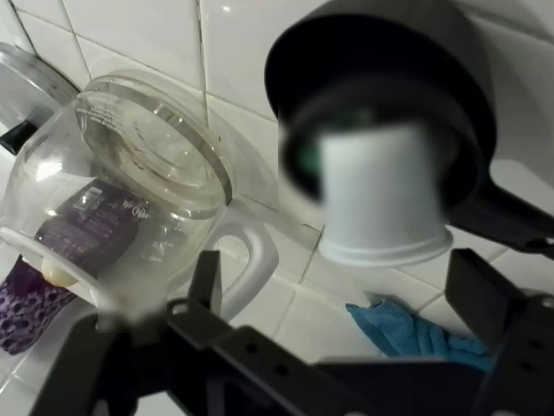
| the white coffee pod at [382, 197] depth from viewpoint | 0.157 m |
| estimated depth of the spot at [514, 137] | 0.211 m |
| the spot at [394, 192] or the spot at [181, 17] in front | the spot at [394, 192] |
